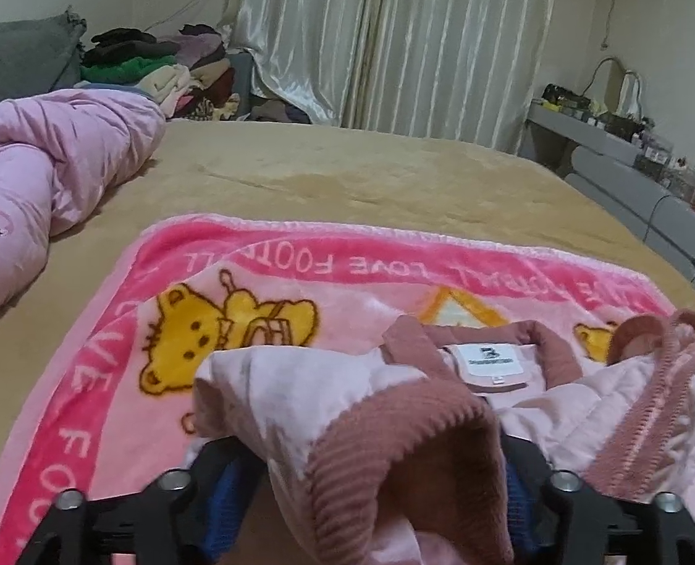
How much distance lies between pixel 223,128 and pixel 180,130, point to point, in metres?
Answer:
0.17 m.
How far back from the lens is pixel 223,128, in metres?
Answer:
1.28 m.
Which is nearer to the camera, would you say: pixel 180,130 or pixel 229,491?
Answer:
Pixel 229,491.
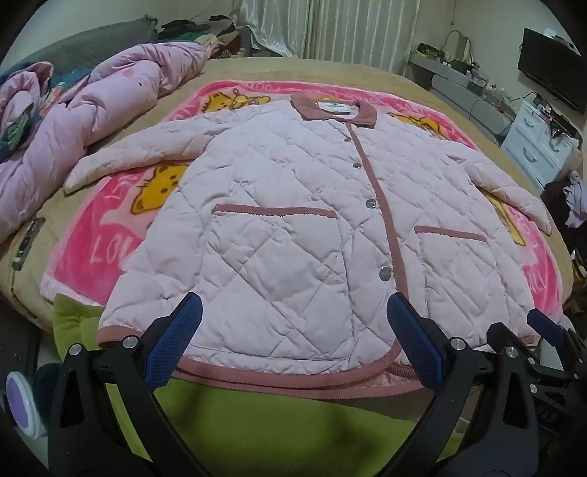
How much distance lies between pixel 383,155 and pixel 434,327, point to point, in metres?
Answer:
0.37 m.
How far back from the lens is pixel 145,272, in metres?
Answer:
0.18 m.
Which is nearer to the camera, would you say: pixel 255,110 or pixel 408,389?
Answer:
Pixel 408,389.
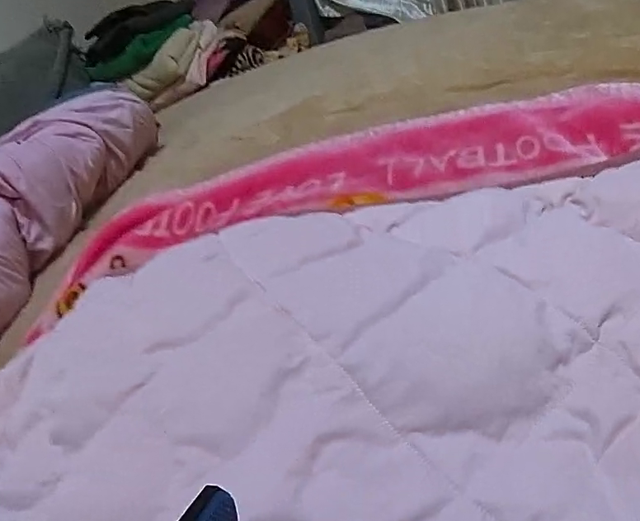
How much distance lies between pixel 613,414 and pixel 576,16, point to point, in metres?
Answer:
1.05 m.
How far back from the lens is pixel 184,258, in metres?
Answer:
0.33 m.
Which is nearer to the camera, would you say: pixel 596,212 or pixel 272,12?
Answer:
Pixel 596,212.
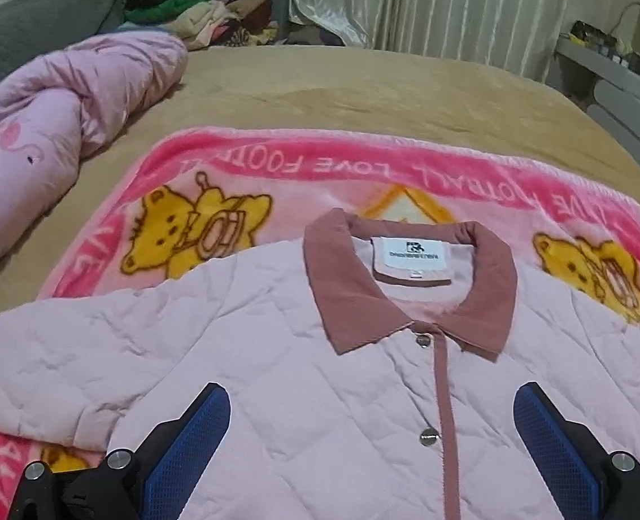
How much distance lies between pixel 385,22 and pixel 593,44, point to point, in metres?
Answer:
1.54 m.
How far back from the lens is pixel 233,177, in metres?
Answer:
0.52 m.
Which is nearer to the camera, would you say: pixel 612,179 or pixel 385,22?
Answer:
Pixel 612,179.
